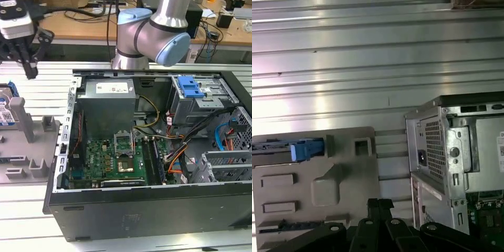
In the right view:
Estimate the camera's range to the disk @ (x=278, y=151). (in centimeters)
21.0
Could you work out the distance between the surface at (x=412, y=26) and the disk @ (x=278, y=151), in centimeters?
32.6
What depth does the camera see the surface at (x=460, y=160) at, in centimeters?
20.8
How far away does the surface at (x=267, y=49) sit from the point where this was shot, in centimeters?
36.8
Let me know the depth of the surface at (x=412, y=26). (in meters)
0.392
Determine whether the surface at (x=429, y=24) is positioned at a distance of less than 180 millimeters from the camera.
nope
